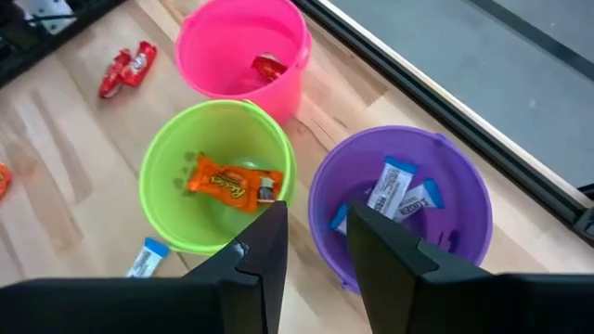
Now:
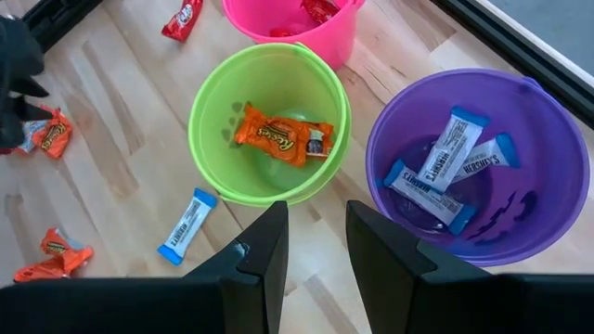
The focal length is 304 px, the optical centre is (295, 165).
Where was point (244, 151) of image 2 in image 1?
[196, 199]
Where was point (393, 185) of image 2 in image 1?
[338, 228]
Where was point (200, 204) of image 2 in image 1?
[150, 254]
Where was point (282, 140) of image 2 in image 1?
[234, 188]
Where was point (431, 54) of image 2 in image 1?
[368, 108]
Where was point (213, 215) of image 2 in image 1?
[163, 265]
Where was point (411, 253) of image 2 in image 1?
on the gripper
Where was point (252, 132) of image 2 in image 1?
[205, 180]
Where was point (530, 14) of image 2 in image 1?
[457, 70]
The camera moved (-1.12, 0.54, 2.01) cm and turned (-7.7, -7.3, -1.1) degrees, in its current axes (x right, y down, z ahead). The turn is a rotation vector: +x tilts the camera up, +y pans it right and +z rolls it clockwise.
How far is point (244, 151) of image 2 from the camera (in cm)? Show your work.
Match in image 1: (196, 199)
Lens distortion: small
Corrected for the turn = (196, 199) rotated by (7.7, 7.3, 1.1) degrees = (238, 156)
Parallax in x = 238 - 244 = -6 px, too small to triangulate
Depth by eye: about 36.2 cm
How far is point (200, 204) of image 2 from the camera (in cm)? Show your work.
Match in image 1: (150, 254)
Lens distortion: small
Corrected for the turn = (150, 254) rotated by (7.7, 7.3, 1.1) degrees = (197, 206)
Parallax in x = 197 - 200 = -3 px, too small to triangulate
Depth by eye: about 38.1 cm
